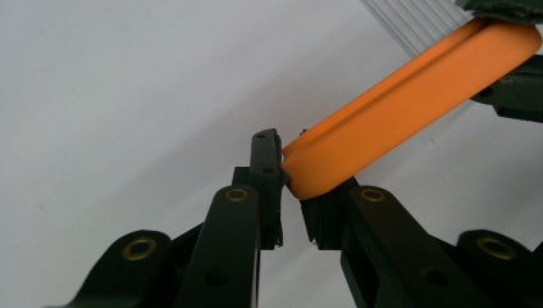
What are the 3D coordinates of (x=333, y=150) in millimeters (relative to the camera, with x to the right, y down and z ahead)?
(20, -1, 88)

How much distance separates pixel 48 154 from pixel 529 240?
1.296ft

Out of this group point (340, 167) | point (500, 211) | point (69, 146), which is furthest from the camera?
point (500, 211)

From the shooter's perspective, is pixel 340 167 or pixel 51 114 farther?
pixel 51 114

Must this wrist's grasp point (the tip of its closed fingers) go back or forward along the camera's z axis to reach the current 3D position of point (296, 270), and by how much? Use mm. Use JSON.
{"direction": "forward", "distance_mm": 101}

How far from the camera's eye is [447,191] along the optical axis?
234 millimetres

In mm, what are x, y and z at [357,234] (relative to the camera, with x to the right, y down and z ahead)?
(22, 20, 71)

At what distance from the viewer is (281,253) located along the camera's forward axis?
21.4 centimetres

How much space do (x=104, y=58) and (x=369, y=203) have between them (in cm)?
23.7

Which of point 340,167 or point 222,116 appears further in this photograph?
point 222,116

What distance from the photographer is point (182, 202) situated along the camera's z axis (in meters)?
0.212

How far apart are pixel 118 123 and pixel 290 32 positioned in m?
0.160

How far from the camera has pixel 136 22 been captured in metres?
0.229

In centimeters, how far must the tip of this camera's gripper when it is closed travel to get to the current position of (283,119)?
12.2

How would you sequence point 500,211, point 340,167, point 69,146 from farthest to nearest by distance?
point 500,211, point 69,146, point 340,167

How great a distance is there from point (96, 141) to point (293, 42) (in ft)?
0.586

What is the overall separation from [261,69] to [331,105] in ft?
0.215

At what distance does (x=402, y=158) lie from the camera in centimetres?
23.5

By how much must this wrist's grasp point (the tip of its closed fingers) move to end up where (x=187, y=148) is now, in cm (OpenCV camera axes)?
(-7.6, -0.7, 10.7)

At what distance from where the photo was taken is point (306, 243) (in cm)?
21.7

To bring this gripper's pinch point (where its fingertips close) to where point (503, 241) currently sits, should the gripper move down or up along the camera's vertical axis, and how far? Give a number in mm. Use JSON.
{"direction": "down", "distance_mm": 17}

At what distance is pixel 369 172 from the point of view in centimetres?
23.0

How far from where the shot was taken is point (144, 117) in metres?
0.219

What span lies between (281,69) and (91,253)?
203mm

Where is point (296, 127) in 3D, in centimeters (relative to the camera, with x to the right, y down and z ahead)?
(2.0, -2.2, 23.0)

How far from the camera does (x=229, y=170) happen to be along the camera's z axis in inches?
8.63

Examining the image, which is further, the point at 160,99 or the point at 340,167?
the point at 160,99
